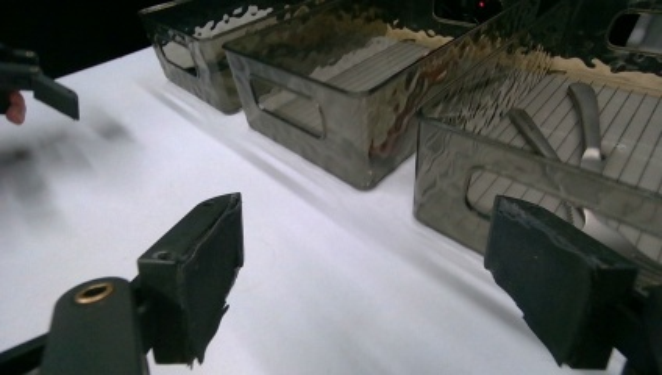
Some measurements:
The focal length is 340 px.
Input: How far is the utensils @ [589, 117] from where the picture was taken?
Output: 0.266 m
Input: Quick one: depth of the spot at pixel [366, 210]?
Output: 0.227 m
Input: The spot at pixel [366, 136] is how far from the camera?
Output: 0.212 m
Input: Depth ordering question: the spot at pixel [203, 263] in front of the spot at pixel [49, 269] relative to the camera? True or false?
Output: true
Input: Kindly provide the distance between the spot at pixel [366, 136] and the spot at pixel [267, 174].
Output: 0.093 m
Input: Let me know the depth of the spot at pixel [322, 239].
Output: 0.213 m
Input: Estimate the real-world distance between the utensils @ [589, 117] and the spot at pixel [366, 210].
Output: 0.198 m
